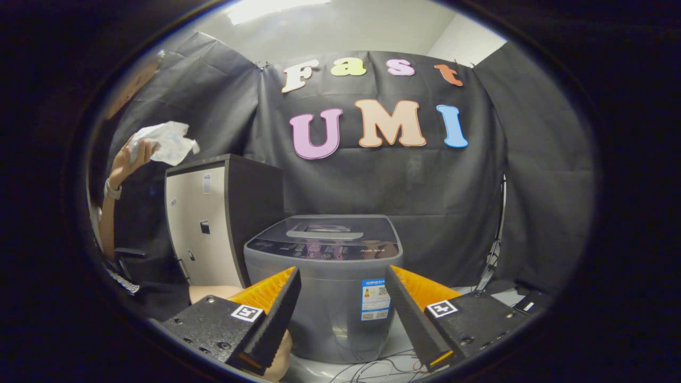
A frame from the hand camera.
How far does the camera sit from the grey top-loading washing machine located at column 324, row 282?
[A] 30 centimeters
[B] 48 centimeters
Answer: [A]
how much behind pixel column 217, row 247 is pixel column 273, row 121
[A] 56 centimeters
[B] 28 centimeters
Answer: [A]
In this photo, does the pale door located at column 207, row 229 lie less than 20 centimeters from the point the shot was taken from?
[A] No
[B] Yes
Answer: [A]
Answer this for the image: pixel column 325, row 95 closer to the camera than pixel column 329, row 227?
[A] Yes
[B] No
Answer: [B]
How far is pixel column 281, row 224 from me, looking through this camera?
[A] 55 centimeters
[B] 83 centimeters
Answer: [A]
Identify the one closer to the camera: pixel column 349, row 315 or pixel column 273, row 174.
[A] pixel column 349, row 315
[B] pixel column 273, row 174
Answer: [A]
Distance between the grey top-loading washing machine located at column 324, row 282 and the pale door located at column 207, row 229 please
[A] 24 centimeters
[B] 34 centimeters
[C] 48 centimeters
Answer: [B]
